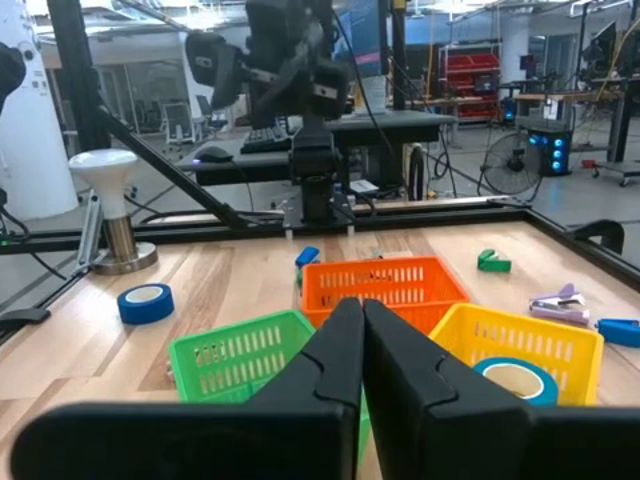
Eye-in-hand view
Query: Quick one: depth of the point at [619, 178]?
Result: approximately 376.9 cm
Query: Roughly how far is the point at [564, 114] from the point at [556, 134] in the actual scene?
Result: approximately 29.8 cm
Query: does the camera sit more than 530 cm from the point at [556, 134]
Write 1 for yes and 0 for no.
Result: 0
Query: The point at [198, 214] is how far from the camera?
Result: approximately 86.9 cm
